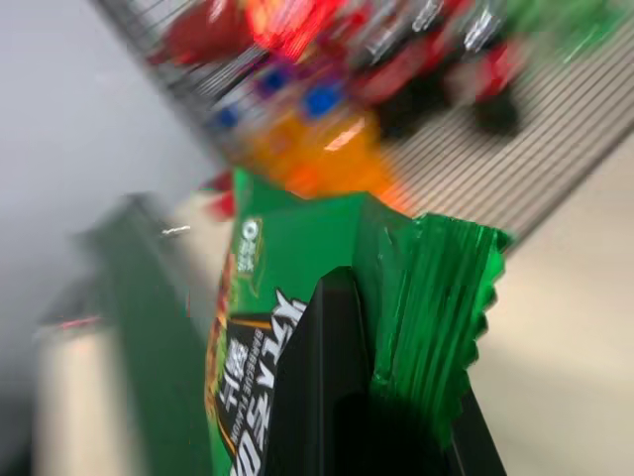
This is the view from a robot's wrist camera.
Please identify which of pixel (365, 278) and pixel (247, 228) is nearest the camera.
Pixel (365, 278).

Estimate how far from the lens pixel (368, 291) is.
Approx. 3.0 in.

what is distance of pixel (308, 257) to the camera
Approx. 4.5 in.

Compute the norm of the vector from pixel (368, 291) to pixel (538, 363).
Approx. 8.5 in.

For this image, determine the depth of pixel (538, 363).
Approx. 9.3 in.

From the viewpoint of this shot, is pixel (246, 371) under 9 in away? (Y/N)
Y.

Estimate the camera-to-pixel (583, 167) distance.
Approx. 13.1 in.

